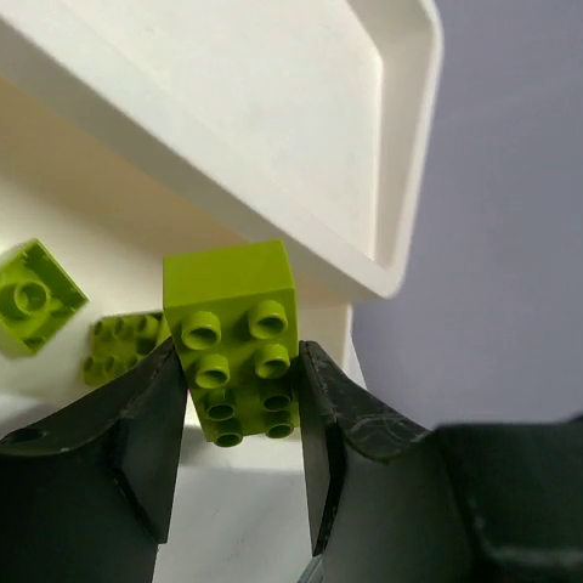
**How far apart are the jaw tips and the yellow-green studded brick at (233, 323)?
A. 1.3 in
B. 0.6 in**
A. 1.3 in

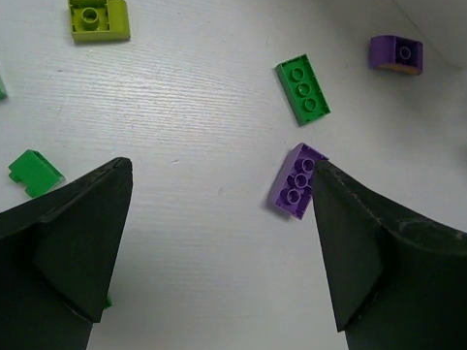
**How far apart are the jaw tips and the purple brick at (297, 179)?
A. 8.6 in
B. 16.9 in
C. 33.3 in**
A. 8.6 in

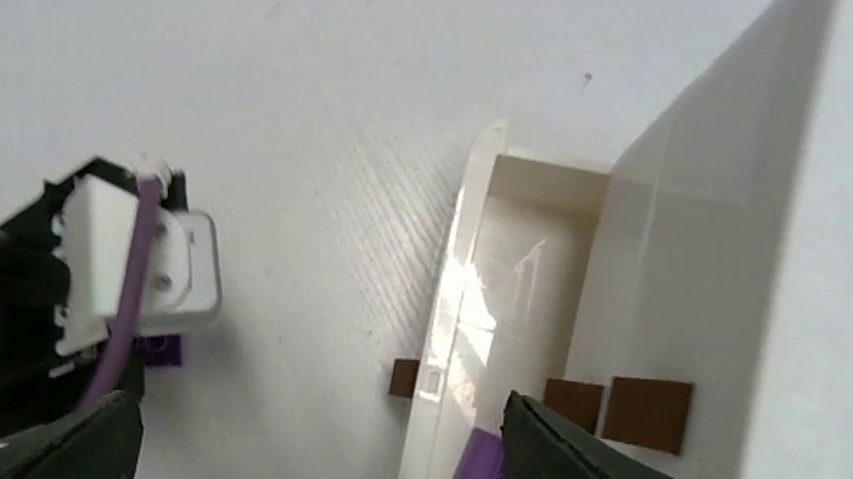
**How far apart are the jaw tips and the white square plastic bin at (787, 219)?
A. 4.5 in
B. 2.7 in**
A. 4.5 in

